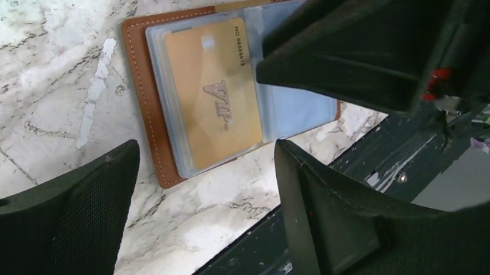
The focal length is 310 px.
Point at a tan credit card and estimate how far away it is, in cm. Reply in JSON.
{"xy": [207, 49], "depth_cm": 18.4}
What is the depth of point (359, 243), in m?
0.061
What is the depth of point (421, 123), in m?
0.335
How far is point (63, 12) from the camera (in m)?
0.155
